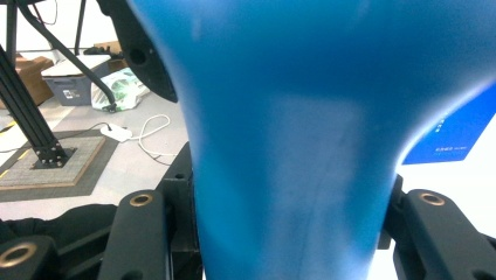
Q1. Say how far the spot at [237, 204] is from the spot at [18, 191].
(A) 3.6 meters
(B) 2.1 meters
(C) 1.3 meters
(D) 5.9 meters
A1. (B)

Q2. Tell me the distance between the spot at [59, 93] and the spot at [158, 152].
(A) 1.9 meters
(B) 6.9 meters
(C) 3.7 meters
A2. (A)

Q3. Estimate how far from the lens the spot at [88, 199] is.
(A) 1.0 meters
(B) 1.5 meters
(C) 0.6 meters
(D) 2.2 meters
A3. (B)

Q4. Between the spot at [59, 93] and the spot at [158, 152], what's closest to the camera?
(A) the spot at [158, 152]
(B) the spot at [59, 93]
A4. (A)

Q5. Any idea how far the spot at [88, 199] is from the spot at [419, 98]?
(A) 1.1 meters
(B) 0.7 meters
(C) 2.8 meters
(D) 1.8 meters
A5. (D)

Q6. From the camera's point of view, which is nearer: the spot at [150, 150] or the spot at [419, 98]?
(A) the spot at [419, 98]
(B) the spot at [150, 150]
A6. (A)

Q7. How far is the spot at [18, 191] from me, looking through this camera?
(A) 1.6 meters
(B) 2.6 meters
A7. (A)

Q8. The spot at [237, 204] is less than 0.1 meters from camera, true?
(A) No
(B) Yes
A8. (B)

